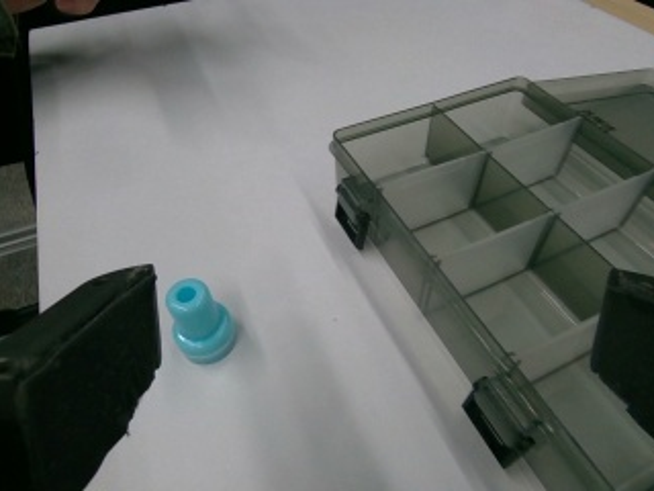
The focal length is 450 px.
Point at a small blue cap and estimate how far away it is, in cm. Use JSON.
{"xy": [203, 330], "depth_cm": 18.7}
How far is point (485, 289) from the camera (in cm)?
21.8
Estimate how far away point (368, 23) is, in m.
0.42
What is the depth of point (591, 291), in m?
0.19
